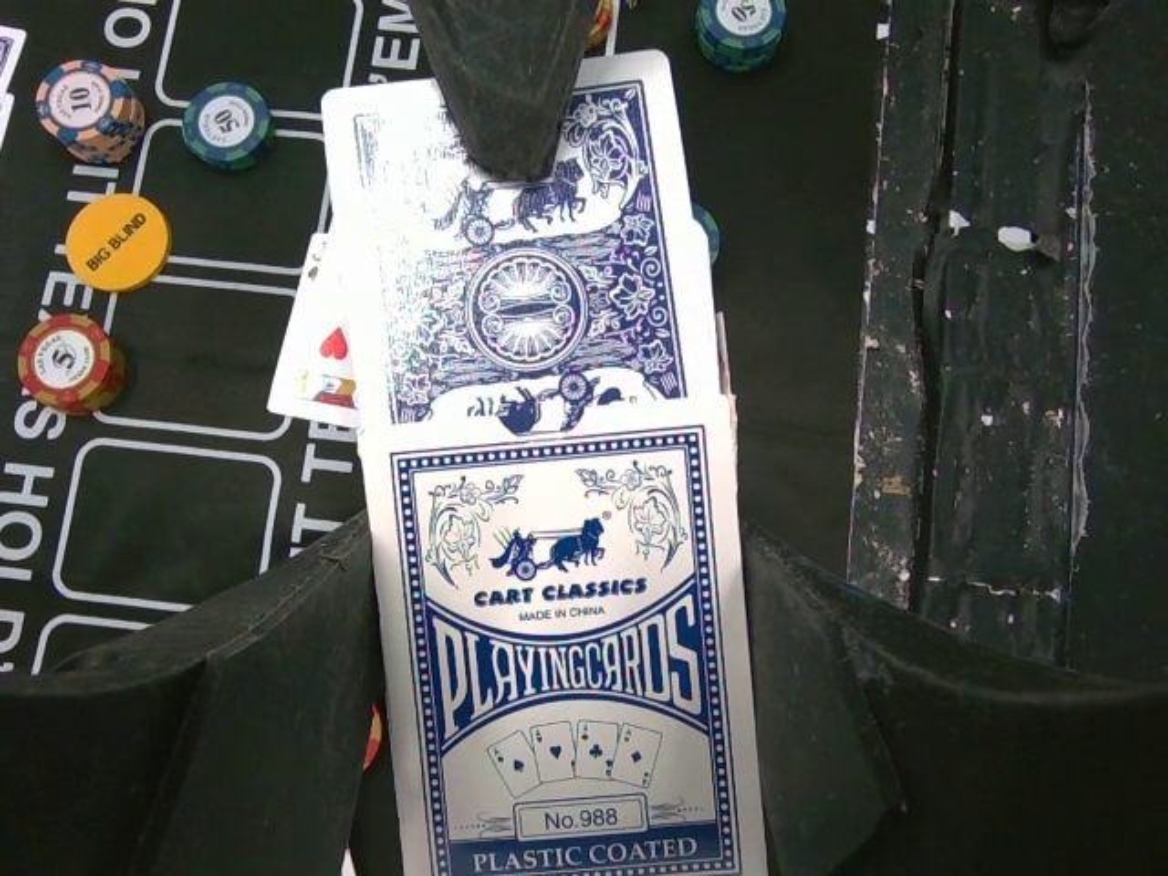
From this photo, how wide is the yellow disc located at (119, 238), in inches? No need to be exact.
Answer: To fit around the yellow disc located at (119, 238), the fingers should spread 2in.
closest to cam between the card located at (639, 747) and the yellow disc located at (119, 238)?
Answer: Comparing the card located at (639, 747) with the yellow disc located at (119, 238), the nearer to the camera is the card.
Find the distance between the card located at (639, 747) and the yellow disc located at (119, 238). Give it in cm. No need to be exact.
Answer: The Euclidean distance from the card located at (639, 747) to the yellow disc located at (119, 238) measures 38cm.
